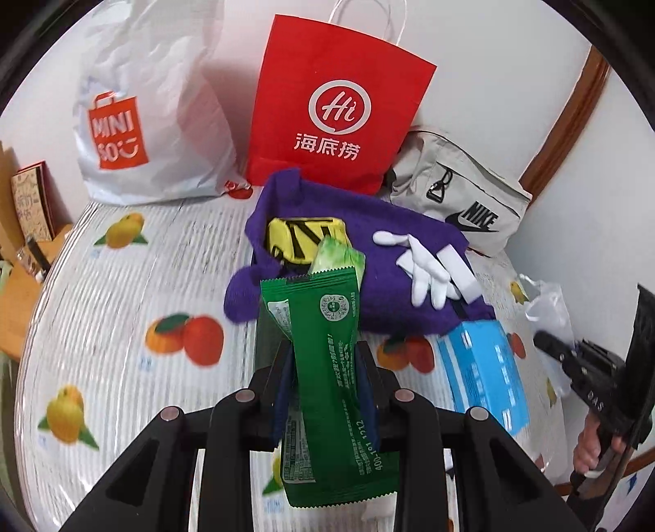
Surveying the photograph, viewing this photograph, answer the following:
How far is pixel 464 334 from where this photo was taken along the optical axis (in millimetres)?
254

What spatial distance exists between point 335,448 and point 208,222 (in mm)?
306

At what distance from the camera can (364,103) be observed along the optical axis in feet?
0.896

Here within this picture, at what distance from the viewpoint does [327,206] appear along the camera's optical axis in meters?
0.371

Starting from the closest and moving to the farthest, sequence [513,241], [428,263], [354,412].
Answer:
1. [354,412]
2. [428,263]
3. [513,241]

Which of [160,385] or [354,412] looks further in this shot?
[160,385]

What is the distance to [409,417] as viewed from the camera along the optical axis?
0.219ft

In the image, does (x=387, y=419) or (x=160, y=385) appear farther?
(x=160, y=385)

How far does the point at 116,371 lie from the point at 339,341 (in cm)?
22.1

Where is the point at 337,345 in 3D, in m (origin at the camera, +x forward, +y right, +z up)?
(0.113, 0.007, -0.028)

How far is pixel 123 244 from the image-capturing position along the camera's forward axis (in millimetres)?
242

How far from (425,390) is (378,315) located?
11.2 centimetres

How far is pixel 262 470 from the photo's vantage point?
0.551ft

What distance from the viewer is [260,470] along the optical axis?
0.167 metres

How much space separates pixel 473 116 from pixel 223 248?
0.564m

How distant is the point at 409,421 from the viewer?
65mm

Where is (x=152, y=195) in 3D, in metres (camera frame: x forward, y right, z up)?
(0.265, -0.229, 0.119)

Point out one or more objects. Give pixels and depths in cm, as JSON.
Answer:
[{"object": "fruit-print bench", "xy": [122, 286], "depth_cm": 21.7}]
